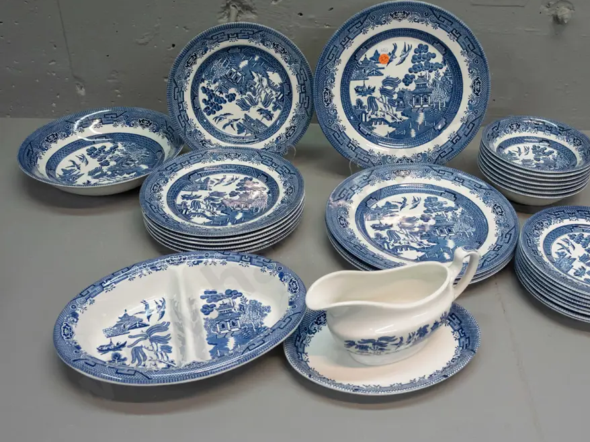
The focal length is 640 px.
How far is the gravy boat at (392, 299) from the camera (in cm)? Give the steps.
Edges: (305, 302), (477, 268)
Physical span ≈ 18.0 cm
Span in the image = √((477 − 305)² + (302 − 268)²) = 175 px
Depth = focal length × physical span / span in the image = 640 × 18.0 / 175 = 65.8 cm
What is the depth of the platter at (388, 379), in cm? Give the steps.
Edges: (284, 354), (480, 345)
Physical span ≈ 20.8 cm
Span in the image = √((480 − 284)² + (354 − 345)²) = 196 px
Depth = focal length × physical span / span in the image = 640 × 20.8 / 196 = 67.9 cm
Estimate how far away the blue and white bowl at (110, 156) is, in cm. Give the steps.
Edges: (18, 148), (182, 148)
Physical span ≈ 23.9 cm
Span in the image = 182 − 18 = 164 px
Depth = focal length × physical span / span in the image = 640 × 23.9 / 164 = 93.3 cm
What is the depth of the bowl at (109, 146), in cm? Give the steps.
Edges: (19, 168), (179, 137)
Physical span ≈ 23.6 cm
Span in the image = √((179 − 19)² + (168 − 137)²) = 163 px
Depth = focal length × physical span / span in the image = 640 × 23.6 / 163 = 92.7 cm
